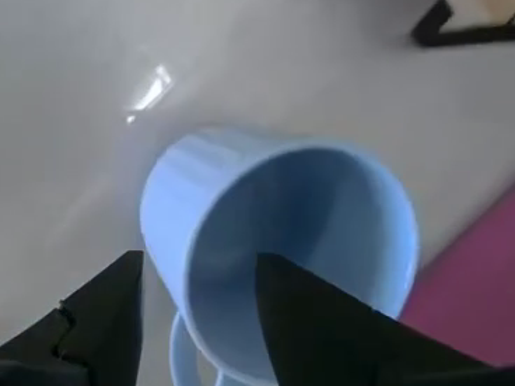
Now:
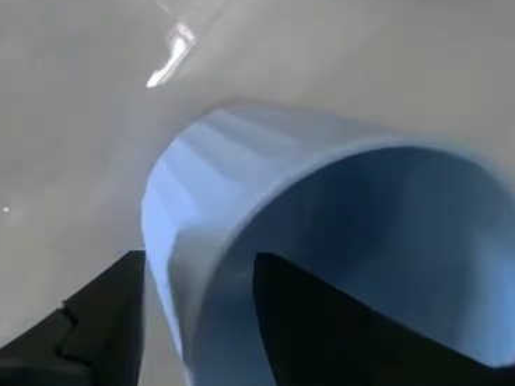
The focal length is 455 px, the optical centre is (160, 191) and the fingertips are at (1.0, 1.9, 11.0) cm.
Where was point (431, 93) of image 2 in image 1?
[366, 136]
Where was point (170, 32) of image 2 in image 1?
[150, 74]
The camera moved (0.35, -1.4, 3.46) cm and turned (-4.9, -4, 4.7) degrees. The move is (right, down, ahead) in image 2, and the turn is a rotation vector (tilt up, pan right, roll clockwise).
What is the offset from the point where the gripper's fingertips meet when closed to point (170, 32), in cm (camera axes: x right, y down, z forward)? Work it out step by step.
Match in image 1: (150, 74)
Lens distortion: small
Without the rotation = (150, 74) rotated by (4.9, 4, -4.7) degrees = (170, 31)
Shift in y = 31 - 32 = -1 px, too small to triangulate
Depth by eye ≈ 18.7 cm
Right of the camera = (x - centre x) * depth / focal length = (170 - 160) * 18.7 / 455 = 0.4 cm
Down from the camera = (y - centre y) * depth / focal length = (32 - 191) * 18.7 / 455 = -6.5 cm
Offset = (right, down, depth) - fingertips = (0.4, -6.5, 18.7) - (1.0, 1.9, 11.0) = (-0.6, -8.4, 7.7) cm
Would the fingertips close on that exact spot? no
